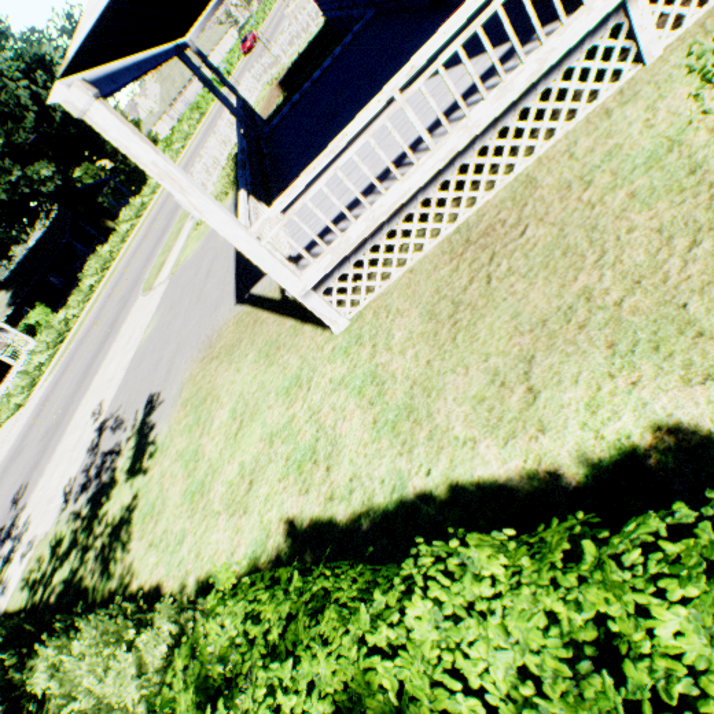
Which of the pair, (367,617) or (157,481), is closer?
(367,617)

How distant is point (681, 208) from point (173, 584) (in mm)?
7431

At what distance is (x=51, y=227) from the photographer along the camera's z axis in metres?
50.1

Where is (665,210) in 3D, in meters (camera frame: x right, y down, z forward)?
(2.83, -1.35, 4.30)

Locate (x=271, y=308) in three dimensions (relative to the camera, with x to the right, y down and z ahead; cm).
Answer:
(-180, -100, 899)

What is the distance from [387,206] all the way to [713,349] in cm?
371

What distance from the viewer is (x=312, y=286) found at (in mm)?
6143

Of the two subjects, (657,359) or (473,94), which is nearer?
(657,359)

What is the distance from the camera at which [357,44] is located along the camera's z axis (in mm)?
12406

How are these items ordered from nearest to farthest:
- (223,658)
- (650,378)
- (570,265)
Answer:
(223,658) < (650,378) < (570,265)

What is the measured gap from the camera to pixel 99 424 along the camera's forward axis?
12680mm

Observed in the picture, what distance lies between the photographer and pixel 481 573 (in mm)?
1831

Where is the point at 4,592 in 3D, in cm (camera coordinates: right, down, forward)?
(-865, 578, 1010)

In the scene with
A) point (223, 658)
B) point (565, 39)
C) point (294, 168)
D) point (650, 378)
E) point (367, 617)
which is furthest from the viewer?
point (294, 168)

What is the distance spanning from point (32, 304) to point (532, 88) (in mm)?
54522

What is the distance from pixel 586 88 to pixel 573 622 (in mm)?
6202

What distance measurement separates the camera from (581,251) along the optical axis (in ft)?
15.3

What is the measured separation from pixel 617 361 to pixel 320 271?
145 inches

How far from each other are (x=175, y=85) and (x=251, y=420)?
89.0 meters

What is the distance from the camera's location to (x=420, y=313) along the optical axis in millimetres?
5776

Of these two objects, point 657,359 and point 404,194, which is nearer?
point 657,359

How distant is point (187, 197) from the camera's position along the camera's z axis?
5.15 meters

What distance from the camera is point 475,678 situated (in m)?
1.65
